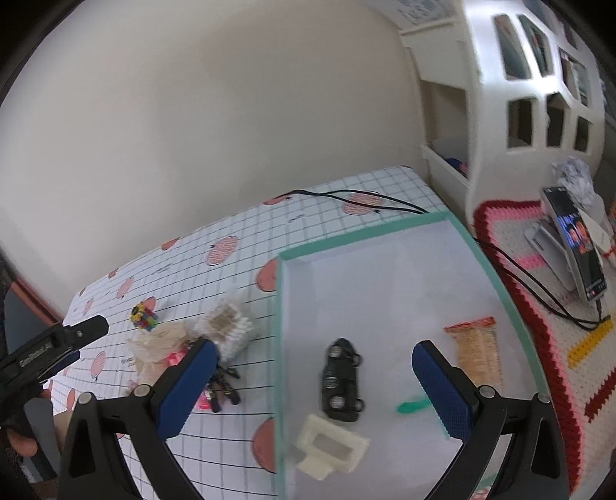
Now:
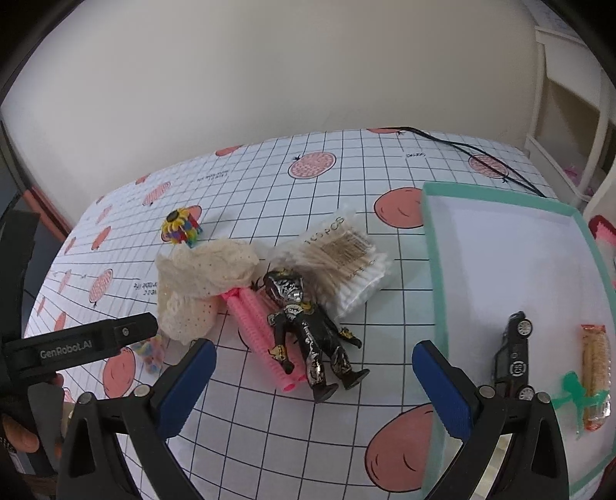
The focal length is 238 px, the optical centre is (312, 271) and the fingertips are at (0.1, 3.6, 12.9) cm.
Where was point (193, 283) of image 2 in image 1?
[149, 354]
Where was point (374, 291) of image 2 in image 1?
[246, 342]
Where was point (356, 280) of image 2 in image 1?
[228, 338]
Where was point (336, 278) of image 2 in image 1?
[218, 338]
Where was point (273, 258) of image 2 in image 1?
[192, 331]
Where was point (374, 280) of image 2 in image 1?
[238, 336]
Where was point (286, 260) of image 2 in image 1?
[197, 332]
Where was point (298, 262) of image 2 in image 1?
[201, 332]
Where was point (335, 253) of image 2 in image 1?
[218, 323]
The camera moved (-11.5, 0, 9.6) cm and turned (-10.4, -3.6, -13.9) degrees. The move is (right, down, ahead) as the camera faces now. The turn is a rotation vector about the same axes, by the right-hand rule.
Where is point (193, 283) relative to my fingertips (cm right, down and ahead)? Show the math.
Match in image 1: (149, 354)
Lens distortion: too large to triangulate
Estimated depth ≈ 15.8 cm
Right of the camera ≈ -8.7 cm
Down from the camera ≈ 0.9 cm
Offset = (right, down, depth) − fingertips = (-8.7, 0.9, 15.8) − (0.1, 3.6, 12.9) = (-8.8, -2.7, 2.9) cm
If I closed now, would that point be between the fingertips? no
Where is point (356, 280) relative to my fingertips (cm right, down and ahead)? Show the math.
Match in image 1: (228, 338)
Lens distortion: too large to triangulate
Estimated depth ≈ 15.7 cm
Right of the camera = (x − centre x) × depth ÷ focal length = (356 − 312) × 15.7 ÷ 238 = 2.9 cm
Down from the camera = (y − centre y) × depth ÷ focal length = (280 − 271) × 15.7 ÷ 238 = 0.6 cm
Offset = (right, down, depth) − fingertips = (2.9, 0.6, 15.7) − (0.1, 3.6, 12.9) = (2.8, -3.0, 2.8) cm
If I closed now, would that point be between the fingertips? no
